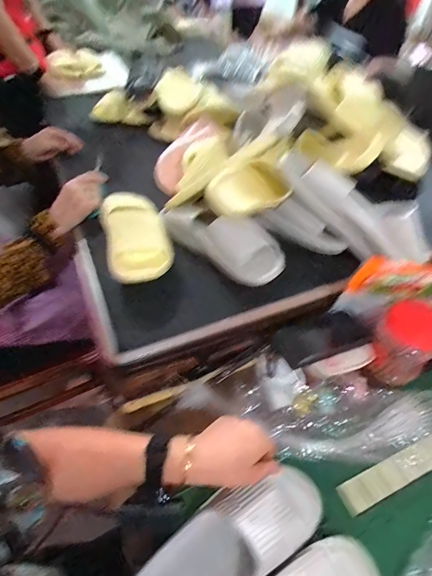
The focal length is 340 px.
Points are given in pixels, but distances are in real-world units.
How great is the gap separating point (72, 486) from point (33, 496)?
0.088 metres

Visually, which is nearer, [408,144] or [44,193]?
[408,144]

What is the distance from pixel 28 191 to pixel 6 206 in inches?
2.80

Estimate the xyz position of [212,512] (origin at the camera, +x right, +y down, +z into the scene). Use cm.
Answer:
(-0.4, 27.2, 41.8)

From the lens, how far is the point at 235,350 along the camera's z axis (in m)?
0.608

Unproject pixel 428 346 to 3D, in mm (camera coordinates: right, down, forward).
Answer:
(332, 92, 537)

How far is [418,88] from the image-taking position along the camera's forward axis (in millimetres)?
1184

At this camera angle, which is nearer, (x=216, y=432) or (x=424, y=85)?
(x=216, y=432)

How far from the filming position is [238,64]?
4.255 ft

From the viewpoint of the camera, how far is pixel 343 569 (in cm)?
40.4

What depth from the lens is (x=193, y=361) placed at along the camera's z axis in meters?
0.581

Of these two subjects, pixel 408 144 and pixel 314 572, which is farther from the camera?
pixel 408 144

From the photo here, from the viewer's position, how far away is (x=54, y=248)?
696mm

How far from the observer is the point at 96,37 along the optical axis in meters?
1.591

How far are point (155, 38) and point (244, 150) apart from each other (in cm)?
171.9

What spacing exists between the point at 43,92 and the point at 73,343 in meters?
0.935

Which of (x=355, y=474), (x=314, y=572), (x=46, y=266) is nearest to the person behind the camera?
(x=314, y=572)

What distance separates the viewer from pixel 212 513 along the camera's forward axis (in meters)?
0.417

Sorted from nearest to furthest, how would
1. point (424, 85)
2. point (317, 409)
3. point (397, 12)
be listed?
point (317, 409), point (424, 85), point (397, 12)

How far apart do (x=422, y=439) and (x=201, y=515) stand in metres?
0.356

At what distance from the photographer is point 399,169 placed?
770 mm

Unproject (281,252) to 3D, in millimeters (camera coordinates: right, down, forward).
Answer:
(113, -61, 592)

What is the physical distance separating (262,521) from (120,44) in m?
2.014
